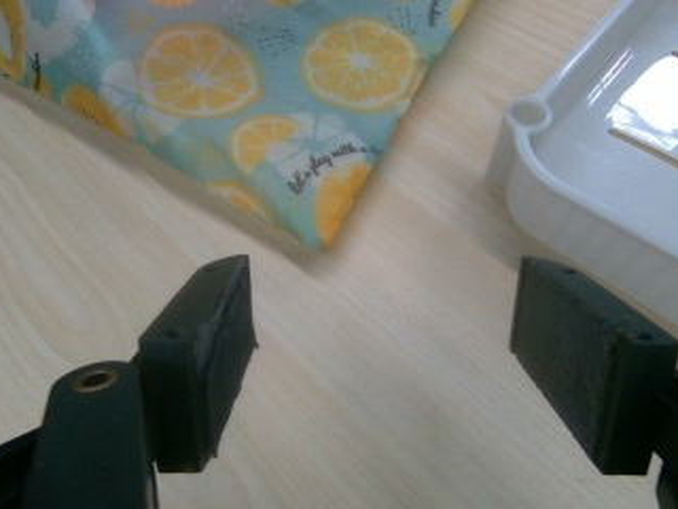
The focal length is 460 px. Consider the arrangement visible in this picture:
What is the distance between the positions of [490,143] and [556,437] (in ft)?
0.389

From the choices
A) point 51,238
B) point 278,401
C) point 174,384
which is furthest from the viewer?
point 51,238

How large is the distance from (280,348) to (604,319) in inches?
4.58

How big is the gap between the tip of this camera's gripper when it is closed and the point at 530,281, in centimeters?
3.5

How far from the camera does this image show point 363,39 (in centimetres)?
21.6

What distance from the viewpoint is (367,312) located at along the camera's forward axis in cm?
17.0

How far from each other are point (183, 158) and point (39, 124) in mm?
88

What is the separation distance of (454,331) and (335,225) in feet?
0.199

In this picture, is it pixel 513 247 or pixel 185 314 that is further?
pixel 513 247

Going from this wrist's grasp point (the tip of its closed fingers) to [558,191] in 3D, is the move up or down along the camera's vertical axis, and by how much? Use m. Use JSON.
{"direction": "up", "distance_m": 0.027}

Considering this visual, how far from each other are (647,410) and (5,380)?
20.1 centimetres

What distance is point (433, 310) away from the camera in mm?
168

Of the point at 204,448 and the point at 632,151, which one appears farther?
the point at 632,151

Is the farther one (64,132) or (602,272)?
(64,132)

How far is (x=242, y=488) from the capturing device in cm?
14.8

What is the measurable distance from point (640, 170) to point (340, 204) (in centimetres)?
12.3

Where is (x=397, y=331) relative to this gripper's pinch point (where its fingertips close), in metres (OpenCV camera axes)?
(0.012, 0.021, 0.054)

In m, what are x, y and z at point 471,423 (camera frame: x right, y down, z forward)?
(0.044, 0.055, 0.151)

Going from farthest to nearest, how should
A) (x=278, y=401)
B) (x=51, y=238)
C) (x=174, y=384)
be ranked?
1. (x=51, y=238)
2. (x=278, y=401)
3. (x=174, y=384)

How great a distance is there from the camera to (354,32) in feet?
0.713

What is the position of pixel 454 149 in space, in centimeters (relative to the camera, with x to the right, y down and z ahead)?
(5.0, -4.5, 19.8)

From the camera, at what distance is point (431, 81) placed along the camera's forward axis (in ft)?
0.713

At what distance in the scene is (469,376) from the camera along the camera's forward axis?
157mm

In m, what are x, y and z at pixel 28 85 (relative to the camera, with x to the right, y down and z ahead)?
(-0.160, -0.087, 0.236)

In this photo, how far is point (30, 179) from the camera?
21.4 centimetres

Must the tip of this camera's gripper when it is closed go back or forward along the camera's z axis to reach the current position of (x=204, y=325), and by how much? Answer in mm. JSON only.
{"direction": "back", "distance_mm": 41}

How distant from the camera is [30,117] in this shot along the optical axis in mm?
231
